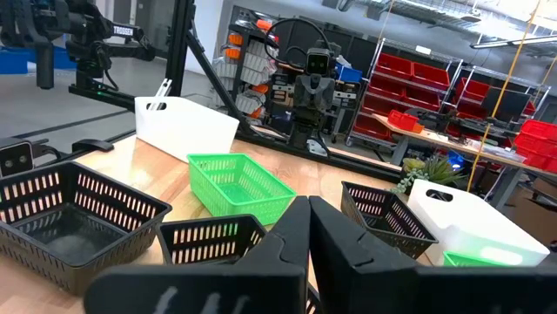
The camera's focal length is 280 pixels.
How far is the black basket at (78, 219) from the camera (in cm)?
28.7
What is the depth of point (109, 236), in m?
0.305
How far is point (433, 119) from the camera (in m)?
3.144
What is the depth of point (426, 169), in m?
0.641
